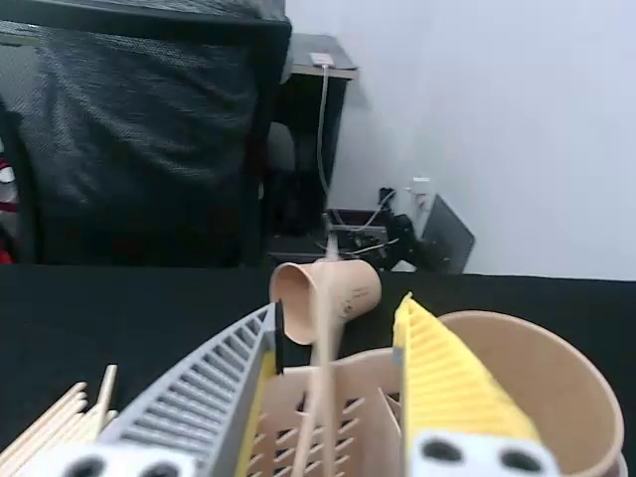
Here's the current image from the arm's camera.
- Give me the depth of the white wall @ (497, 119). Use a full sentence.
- The white wall @ (497, 119) has a depth from the camera of 110.5 cm.
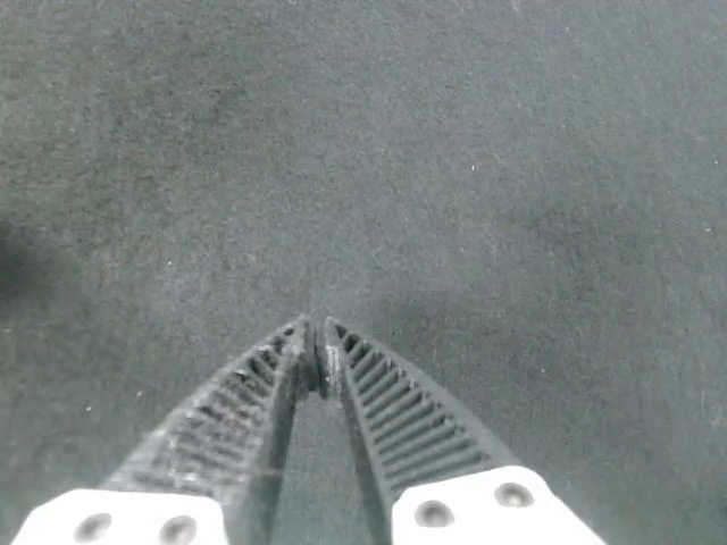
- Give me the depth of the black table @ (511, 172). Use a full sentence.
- The black table @ (511, 172) has a depth from the camera of 20.3 cm.
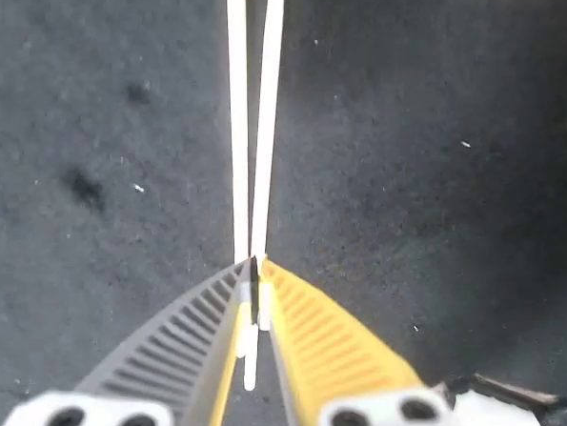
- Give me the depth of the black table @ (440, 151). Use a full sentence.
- The black table @ (440, 151) has a depth from the camera of 16.8 cm.
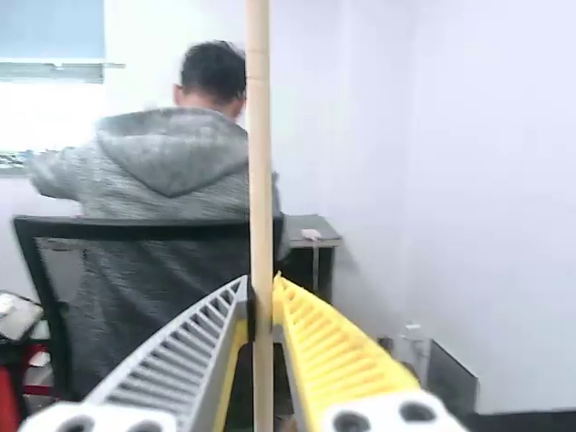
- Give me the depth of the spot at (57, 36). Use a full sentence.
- The spot at (57, 36) has a depth from the camera of 181.9 cm.
